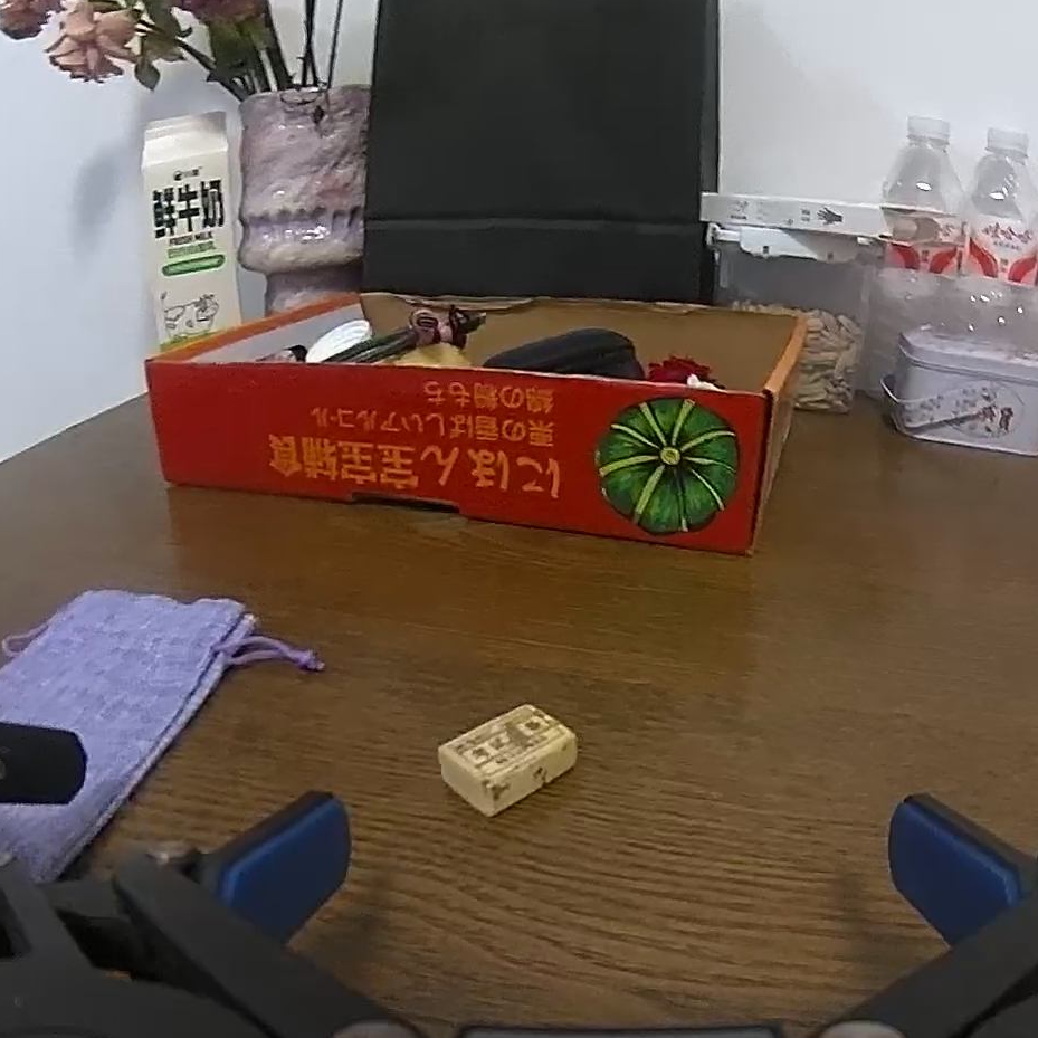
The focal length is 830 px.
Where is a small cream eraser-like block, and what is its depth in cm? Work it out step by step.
Pixel: (505, 759)
Edges: (452, 788), (566, 727)
Span in pixels = √((566 − 452)² + (788 − 727)²) = 129 px
Actual span ≈ 3.5 cm
Distance = focal length × actual span / span in pixels = 830 × 3.5 / 129 = 22.5 cm
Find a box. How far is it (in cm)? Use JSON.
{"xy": [561, 451], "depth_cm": 34.3}
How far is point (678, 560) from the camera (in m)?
0.343
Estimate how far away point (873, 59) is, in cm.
51.9
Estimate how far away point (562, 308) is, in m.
0.537
